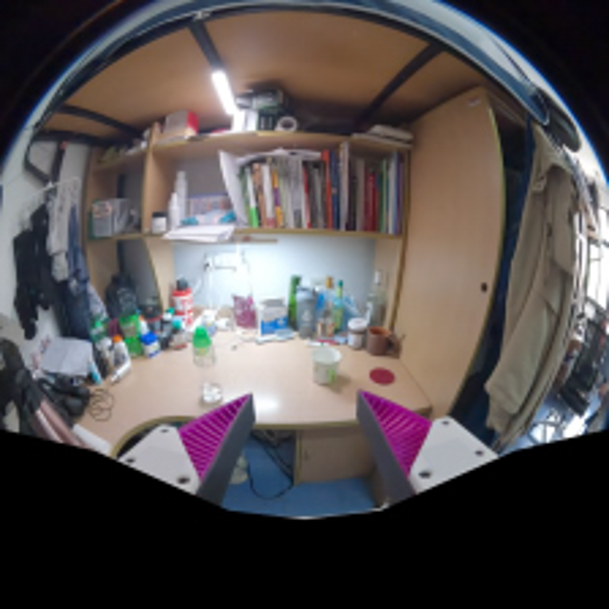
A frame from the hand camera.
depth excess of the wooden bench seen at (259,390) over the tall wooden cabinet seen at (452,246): 141 mm
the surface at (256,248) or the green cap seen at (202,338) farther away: the surface at (256,248)
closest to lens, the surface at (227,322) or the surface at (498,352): the surface at (498,352)
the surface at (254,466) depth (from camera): 1124 mm
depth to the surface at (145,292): 1129 mm
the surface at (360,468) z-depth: 1006 mm
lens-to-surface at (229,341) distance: 973 mm
